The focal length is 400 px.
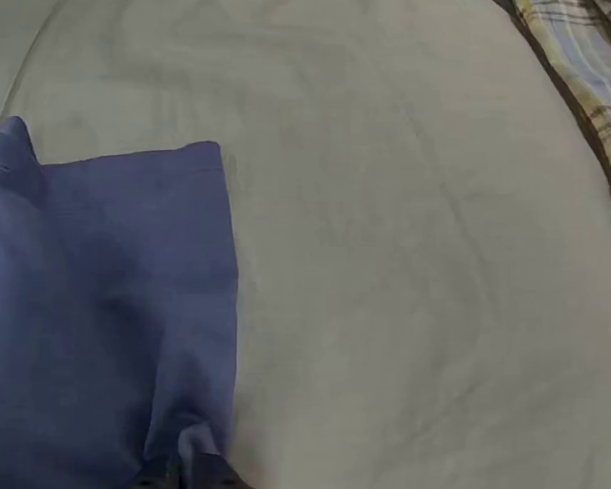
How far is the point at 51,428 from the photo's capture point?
10.3 centimetres

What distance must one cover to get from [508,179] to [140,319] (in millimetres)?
178

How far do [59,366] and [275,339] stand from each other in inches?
2.97

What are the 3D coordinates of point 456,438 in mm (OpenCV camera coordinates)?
(54, 60, 121)

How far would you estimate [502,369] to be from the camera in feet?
0.443

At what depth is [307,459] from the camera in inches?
4.42

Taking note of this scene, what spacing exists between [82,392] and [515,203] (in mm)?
197

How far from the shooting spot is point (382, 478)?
0.111 metres

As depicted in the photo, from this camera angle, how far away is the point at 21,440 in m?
0.099

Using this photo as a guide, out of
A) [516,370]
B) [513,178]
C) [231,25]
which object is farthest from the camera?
[231,25]

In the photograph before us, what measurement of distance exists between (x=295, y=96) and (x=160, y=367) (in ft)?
0.487

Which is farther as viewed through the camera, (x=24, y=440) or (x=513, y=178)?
(x=513, y=178)

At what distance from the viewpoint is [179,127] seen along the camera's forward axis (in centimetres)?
18.3

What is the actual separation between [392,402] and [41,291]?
0.131m

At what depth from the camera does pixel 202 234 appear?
0.494 ft

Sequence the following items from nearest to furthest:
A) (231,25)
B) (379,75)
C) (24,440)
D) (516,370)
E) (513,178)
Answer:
(24,440) < (516,370) < (513,178) < (379,75) < (231,25)

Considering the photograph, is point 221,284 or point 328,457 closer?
point 328,457

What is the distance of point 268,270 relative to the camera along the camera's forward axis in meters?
0.146

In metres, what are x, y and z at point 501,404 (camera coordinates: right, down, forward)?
(0.072, 0.052, 0.128)

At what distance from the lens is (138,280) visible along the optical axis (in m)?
0.136

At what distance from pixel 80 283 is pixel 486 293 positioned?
15.5 centimetres

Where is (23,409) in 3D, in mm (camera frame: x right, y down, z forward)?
(-92, 55, 104)

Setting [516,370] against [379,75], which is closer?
[516,370]
